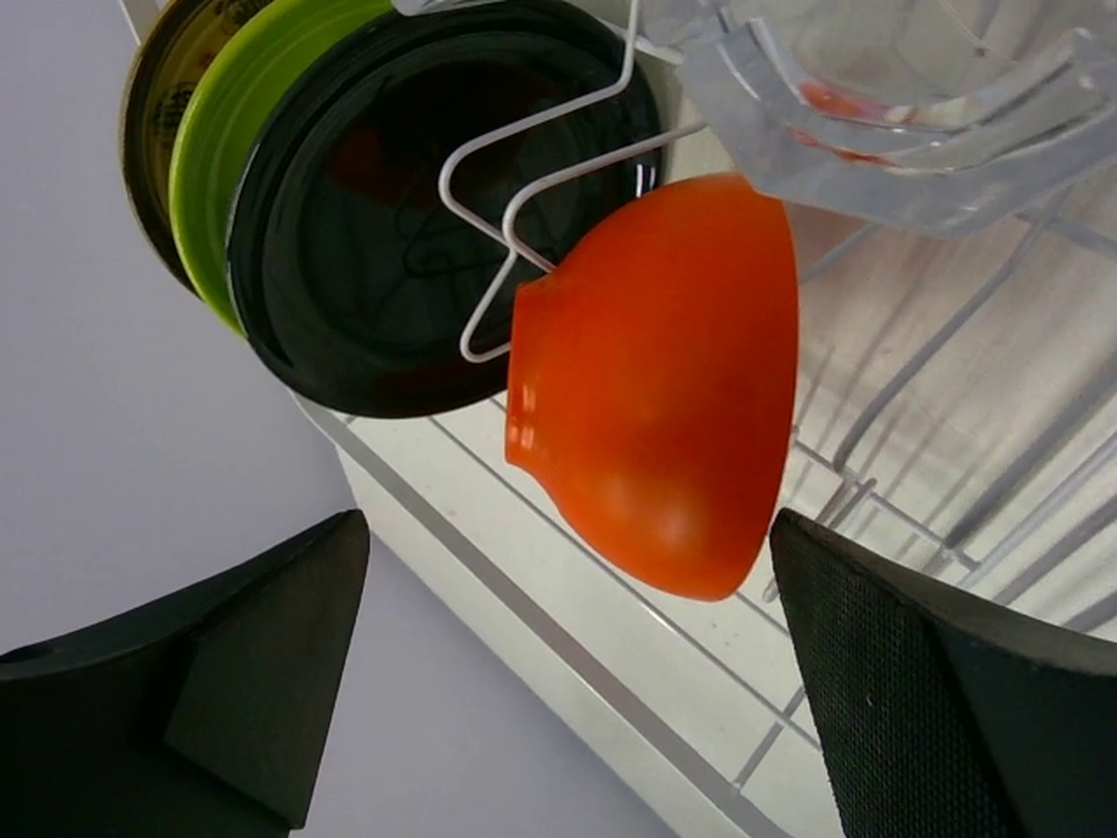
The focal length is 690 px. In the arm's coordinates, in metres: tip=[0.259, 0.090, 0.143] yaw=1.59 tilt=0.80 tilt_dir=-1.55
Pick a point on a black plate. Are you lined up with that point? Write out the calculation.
Black plate: pixel (376, 227)
Where the gripper would land, going straight down: (597, 487)
Error right in the picture ~ -0.111 m
Error up in the picture ~ 0.006 m
Picture right, in the arm's axes = (cos(yaw), sin(yaw)) = (cos(1.59), sin(1.59)) = (-0.019, 1.000)
Picture up, in the arm's axes = (-sin(yaw), cos(yaw)) = (-1.000, -0.019)
Move = error right * picture right + error up * picture up = -0.111 * (-0.019, 1.000) + 0.006 * (-1.000, -0.019) = (-0.004, -0.111) m
Target = tip + move = (0.259, 0.090) + (-0.004, -0.111) = (0.255, -0.021) m
Length of the move = sqrt((-0.004)**2 + (-0.111)**2) = 0.111 m
Lined up (within 0.02 m)? 0.111 >= 0.02, so no
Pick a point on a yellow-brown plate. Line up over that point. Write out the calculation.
Yellow-brown plate: pixel (154, 123)
Where the gripper would land, going straight down: (597, 487)
Error right in the picture ~ -0.177 m
Error up in the picture ~ 0.027 m
Picture right, in the arm's axes = (cos(yaw), sin(yaw)) = (cos(1.59), sin(1.59)) = (-0.019, 1.000)
Picture up, in the arm's axes = (-sin(yaw), cos(yaw)) = (-1.000, -0.019)
Move = error right * picture right + error up * picture up = -0.177 * (-0.019, 1.000) + 0.027 * (-1.000, -0.019) = (-0.024, -0.178) m
Target = tip + move = (0.259, 0.090) + (-0.024, -0.178) = (0.235, -0.088) m
Length of the move = sqrt((-0.024)**2 + (-0.178)**2) = 0.180 m
Lined up before moving (within 0.02 m)? 0.180 >= 0.02, so no
